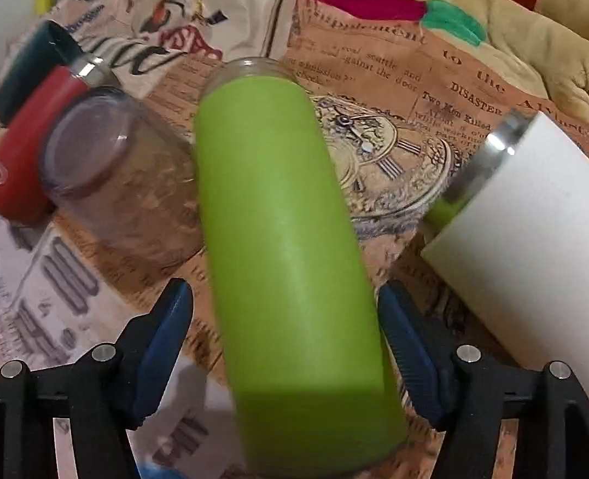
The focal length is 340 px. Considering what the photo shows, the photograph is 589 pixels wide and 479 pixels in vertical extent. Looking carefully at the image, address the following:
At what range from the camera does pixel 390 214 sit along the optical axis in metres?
0.173

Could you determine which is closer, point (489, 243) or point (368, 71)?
point (489, 243)

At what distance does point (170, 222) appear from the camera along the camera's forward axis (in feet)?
0.496

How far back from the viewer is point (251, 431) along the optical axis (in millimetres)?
103

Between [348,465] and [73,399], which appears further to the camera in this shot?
[348,465]

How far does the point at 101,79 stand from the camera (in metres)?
0.179

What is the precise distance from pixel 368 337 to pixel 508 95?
321 mm

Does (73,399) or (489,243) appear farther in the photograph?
(489,243)

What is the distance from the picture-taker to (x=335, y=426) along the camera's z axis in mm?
94

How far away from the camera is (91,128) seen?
0.113 metres

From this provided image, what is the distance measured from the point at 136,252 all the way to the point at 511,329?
17.6cm

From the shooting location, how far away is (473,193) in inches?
3.91

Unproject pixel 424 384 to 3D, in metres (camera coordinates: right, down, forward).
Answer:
(0.032, 0.036, 0.073)

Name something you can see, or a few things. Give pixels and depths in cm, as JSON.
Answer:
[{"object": "white tumbler", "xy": [560, 261], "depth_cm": 8.5}, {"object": "green cup", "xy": [292, 278], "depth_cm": 11.0}]

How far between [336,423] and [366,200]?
0.383ft

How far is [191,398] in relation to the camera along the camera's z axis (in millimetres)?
160

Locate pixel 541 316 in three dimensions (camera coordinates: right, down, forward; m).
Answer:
(0.087, 0.030, 0.094)

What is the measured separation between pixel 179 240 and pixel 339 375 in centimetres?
10.6
